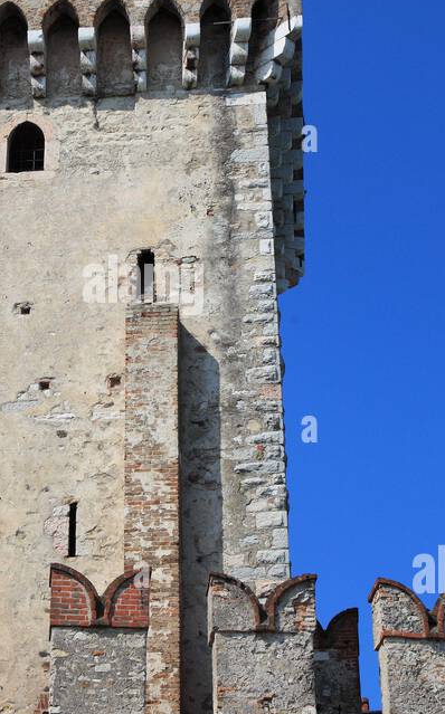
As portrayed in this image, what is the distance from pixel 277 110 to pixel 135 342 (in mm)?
4437

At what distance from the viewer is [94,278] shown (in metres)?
19.2

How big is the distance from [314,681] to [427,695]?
105 cm

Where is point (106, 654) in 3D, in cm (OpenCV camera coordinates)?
(-102, 261, 1459)

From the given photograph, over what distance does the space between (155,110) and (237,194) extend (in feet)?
5.59

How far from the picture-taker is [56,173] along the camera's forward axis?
19950 mm

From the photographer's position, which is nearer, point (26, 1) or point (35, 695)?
point (35, 695)

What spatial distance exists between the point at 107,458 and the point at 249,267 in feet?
9.43

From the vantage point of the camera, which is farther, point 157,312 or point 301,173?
point 301,173

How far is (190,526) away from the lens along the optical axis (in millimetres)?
17792

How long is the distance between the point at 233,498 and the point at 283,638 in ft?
10.9

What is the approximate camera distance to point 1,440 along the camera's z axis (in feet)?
59.7

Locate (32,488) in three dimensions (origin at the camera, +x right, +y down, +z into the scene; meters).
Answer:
(-2.05, 1.43, 17.93)

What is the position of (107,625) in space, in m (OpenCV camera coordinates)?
(-1.01, 2.36, 14.63)

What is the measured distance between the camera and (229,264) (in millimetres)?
19249

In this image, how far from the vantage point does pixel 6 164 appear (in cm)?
2015

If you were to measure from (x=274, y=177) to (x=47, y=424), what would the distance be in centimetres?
499

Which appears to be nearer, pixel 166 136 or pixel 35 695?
pixel 35 695

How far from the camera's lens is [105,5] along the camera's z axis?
2072 cm

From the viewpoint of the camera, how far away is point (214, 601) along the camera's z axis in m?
14.9

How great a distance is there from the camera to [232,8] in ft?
67.4
